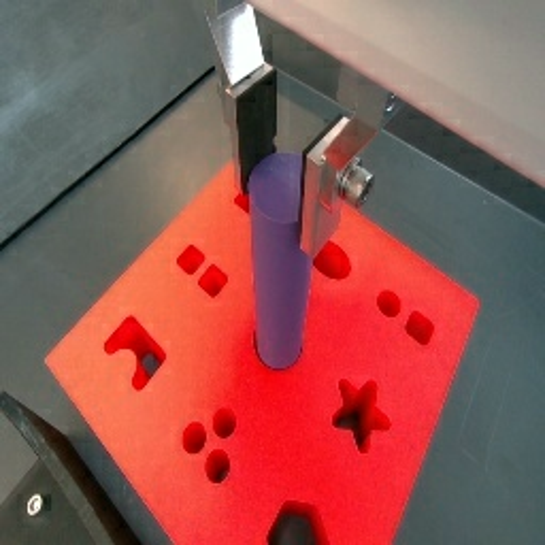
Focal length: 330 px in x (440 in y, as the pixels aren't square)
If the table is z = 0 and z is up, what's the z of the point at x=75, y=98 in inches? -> 1.6
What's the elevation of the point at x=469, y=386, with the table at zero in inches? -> 0.0
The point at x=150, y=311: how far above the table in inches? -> 2.0
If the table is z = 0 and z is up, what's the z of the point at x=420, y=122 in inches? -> 1.0
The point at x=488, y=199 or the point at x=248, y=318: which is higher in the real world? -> point at x=248, y=318
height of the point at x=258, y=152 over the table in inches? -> 6.6
